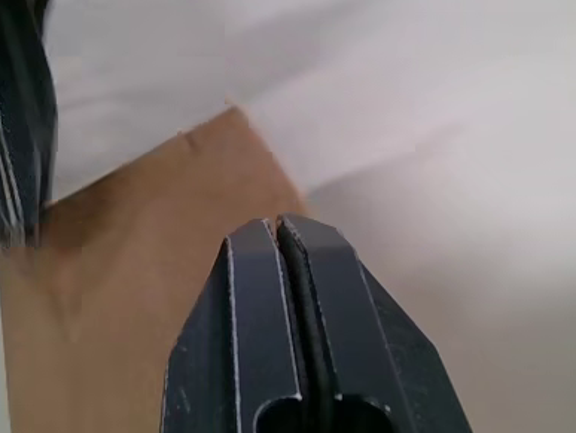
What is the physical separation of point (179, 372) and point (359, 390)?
0.065 feet

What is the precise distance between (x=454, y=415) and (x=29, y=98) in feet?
0.351

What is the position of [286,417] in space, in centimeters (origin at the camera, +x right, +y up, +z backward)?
(0.0, -2.1, -6.0)

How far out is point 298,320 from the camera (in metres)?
0.069

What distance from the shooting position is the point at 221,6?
26.1 centimetres

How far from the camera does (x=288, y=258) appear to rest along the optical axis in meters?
0.080

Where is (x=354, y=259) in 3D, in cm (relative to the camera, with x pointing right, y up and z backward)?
(0.8, -0.6, -7.7)

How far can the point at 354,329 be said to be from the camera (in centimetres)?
6.7

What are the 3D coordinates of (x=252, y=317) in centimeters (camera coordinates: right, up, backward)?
(-0.4, -1.2, -6.7)

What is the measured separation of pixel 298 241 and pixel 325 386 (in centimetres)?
2.4

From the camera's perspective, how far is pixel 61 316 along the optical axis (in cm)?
11.9

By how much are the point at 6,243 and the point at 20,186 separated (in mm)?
12

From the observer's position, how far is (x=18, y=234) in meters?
0.105

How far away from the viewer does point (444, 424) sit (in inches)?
2.41

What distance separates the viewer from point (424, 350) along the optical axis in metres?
0.068

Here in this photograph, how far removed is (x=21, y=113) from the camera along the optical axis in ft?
0.395
